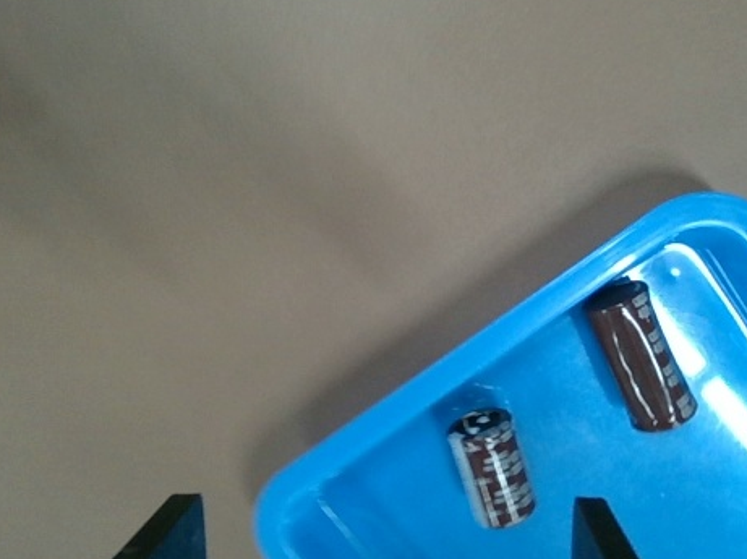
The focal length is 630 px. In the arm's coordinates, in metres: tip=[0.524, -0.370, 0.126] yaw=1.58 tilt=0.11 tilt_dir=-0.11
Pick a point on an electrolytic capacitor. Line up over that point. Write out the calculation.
Electrolytic capacitor: at (482, 439)
Going straight down, the gripper lands at: (406, 395)
Error right in the image ~ 0.032 m
Error up in the image ~ -0.020 m
Image right, in the arm's axes = (cos(yaw), sin(yaw)) = (cos(1.58), sin(1.58)) = (-0.009, 1.000)
Image up, in the arm's axes = (-sin(yaw), cos(yaw)) = (-1.000, -0.009)
Move = error right * image right + error up * image up = 0.032 * (-0.009, 1.000) + (-0.020) * (-1.000, -0.009) = (0.020, 0.032) m
New position = tip + move = (0.524, -0.370) + (0.020, 0.032) = (0.544, -0.338) m
Length of the move = sqrt(0.020**2 + 0.032**2) = 0.038 m
Lined up before the move (within 0.02 m)? 0.038 >= 0.02, so no
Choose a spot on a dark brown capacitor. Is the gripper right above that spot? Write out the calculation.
Dark brown capacitor: at (619, 311)
Going straight down, the gripper lands at: (406, 395)
Error right in the image ~ 0.087 m
Error up in the image ~ 0.034 m
Image right, in the arm's axes = (cos(yaw), sin(yaw)) = (cos(1.58), sin(1.58)) = (-0.009, 1.000)
Image up, in the arm's axes = (-sin(yaw), cos(yaw)) = (-1.000, -0.009)
Move = error right * image right + error up * image up = 0.087 * (-0.009, 1.000) + 0.034 * (-1.000, -0.009) = (-0.035, 0.087) m
New position = tip + move = (0.524, -0.370) + (-0.035, 0.087) = (0.489, -0.283) m
Length of the move = sqrt((-0.035)**2 + 0.087**2) = 0.094 m
Lined up (within 0.02 m)? 0.094 >= 0.02, so no
